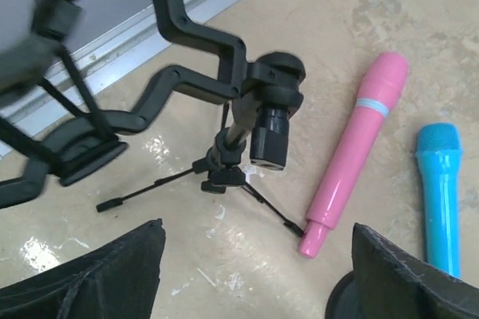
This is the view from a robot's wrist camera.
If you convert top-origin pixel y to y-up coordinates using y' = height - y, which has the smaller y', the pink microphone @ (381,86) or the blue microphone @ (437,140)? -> the blue microphone
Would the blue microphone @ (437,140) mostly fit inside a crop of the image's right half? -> yes
